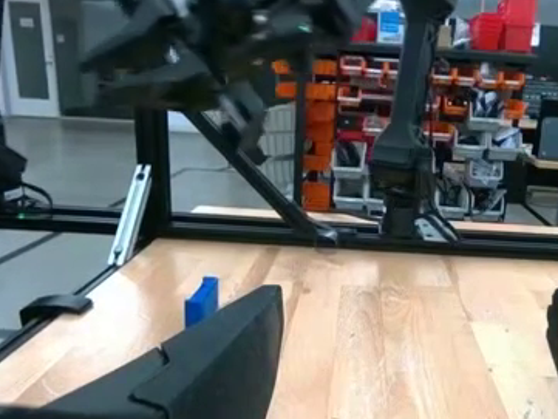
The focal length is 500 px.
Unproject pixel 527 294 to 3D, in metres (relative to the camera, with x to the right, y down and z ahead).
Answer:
(0.305, 0.105, 0.572)

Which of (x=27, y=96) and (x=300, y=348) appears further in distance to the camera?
(x=27, y=96)

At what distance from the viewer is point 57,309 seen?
547mm

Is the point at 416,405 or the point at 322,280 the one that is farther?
the point at 322,280

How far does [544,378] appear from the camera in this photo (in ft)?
1.339

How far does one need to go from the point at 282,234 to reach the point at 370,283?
183 mm

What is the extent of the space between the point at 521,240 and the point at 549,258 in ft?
0.177

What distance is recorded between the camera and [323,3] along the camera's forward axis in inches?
18.79

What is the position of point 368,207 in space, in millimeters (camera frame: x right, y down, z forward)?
(430, -8, 2337)

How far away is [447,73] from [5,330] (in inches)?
86.58

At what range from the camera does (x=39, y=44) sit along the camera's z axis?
5.424 metres

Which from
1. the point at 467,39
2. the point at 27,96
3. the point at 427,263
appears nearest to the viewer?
the point at 427,263

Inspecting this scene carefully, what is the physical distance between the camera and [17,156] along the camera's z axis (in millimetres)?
827

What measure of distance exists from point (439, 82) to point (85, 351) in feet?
6.616

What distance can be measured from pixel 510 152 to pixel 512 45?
46.1cm

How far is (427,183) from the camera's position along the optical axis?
2.328ft

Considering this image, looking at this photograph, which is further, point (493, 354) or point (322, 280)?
point (322, 280)

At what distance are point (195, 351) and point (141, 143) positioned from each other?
2.290ft

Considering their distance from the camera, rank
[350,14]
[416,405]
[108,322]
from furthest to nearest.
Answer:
[108,322] → [350,14] → [416,405]

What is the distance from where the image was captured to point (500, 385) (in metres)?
0.401

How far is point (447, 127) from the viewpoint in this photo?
219.6 cm

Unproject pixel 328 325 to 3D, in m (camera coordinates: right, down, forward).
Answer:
(0.052, 0.119, 0.513)

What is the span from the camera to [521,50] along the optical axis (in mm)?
2015
